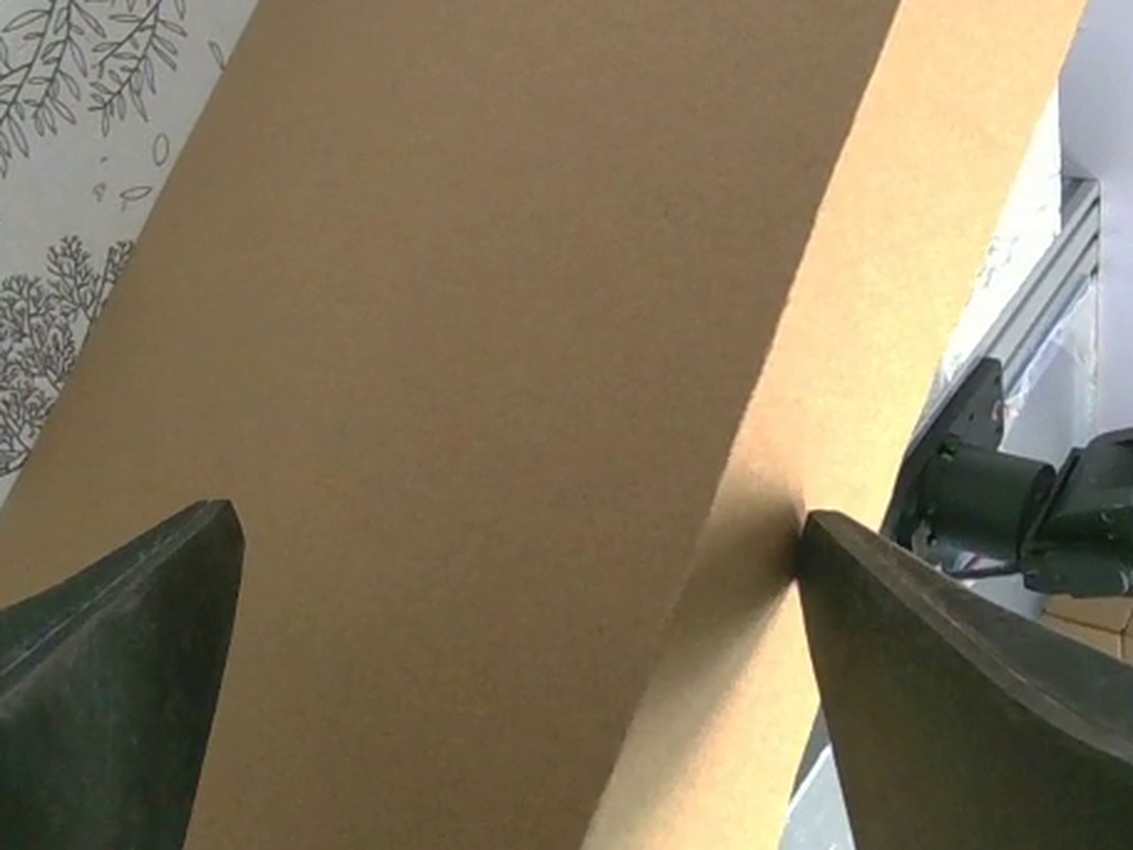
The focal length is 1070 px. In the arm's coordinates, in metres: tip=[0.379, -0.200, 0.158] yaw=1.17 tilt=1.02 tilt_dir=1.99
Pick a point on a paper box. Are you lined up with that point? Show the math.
Paper box: at (527, 321)
Where the gripper would land, going straight down: (264, 441)
Offset right in the picture ~ 0.007 m
Offset up in the picture ~ 0.026 m
Picture right, in the arm's axes = (cos(yaw), sin(yaw)) = (cos(1.17), sin(1.17)) = (0.390, 0.921)
Picture up, in the arm's axes = (-sin(yaw), cos(yaw)) = (-0.921, 0.390)
Move = offset right * picture right + offset up * picture up = 0.007 * (0.390, 0.921) + 0.026 * (-0.921, 0.390) = (-0.021, 0.017) m
Goal = tip + move = (0.379, -0.200) + (-0.021, 0.017) = (0.358, -0.183) m
Length of the move = sqrt((-0.021)**2 + 0.017**2) = 0.027 m
Lined up (within 0.02 m)? 0.027 >= 0.02, so no
